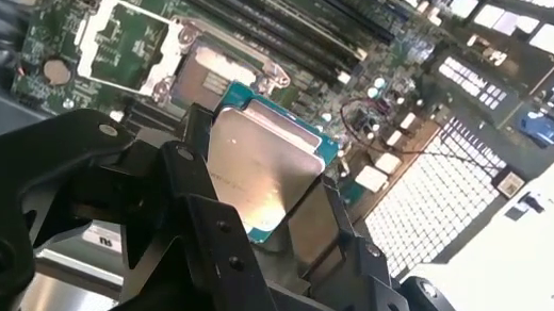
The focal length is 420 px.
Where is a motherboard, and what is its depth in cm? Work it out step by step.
Pixel: (321, 15)
Opposite edges: (29, 32), (445, 32)
Apparent span = 445 - 29 = 416 px
Real span ≈ 29.4 cm
Depth = focal length × real span / apparent span = 420 × 29.4 / 416 = 29.7 cm
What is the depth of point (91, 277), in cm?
24.4
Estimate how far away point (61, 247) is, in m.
0.244
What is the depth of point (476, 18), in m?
0.307
